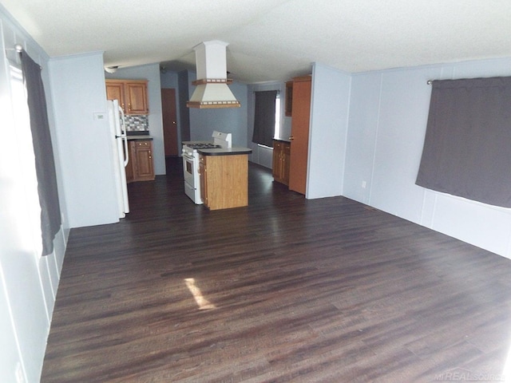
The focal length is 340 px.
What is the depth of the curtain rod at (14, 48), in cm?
217.6
